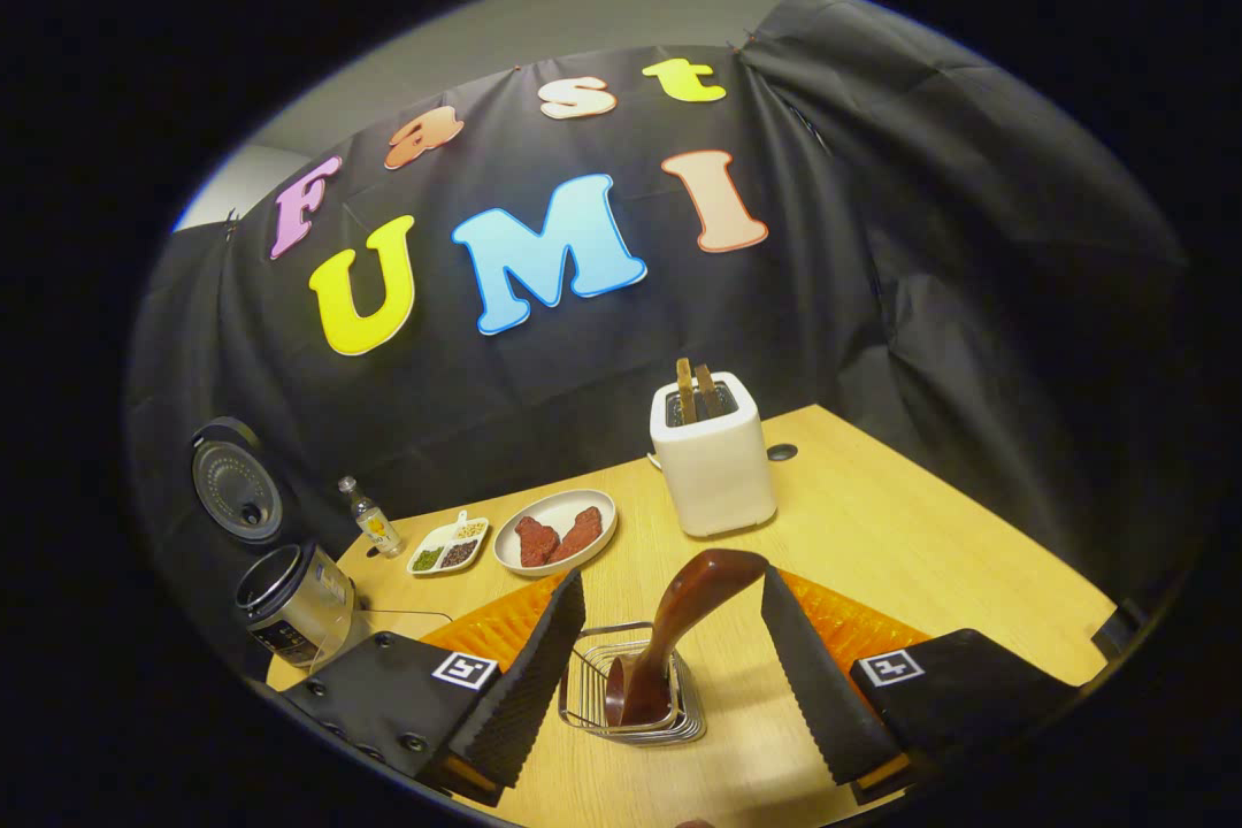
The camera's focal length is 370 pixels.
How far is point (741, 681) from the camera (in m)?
0.221
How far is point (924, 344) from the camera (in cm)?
62.5
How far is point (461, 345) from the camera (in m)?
0.679
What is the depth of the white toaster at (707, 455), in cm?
39.8
